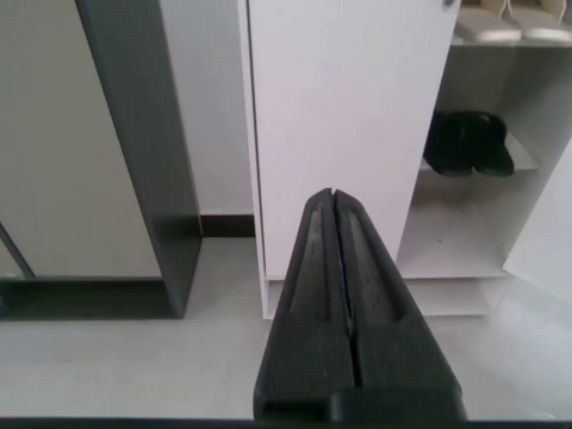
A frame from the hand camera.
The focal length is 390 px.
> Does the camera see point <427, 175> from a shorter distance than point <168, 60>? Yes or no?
No.
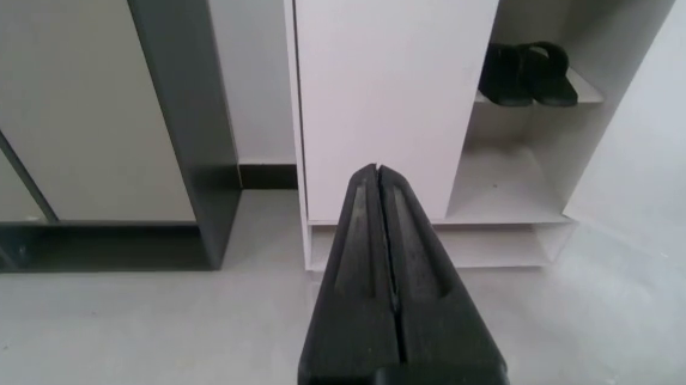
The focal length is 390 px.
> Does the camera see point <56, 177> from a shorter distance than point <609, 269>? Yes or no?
Yes.
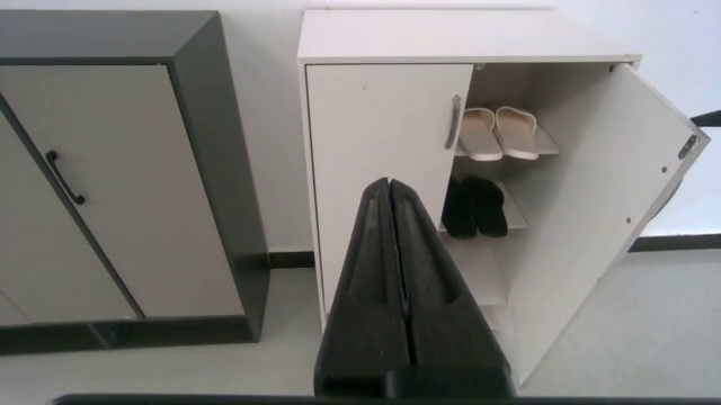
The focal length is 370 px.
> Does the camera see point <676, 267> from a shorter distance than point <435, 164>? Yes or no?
No.
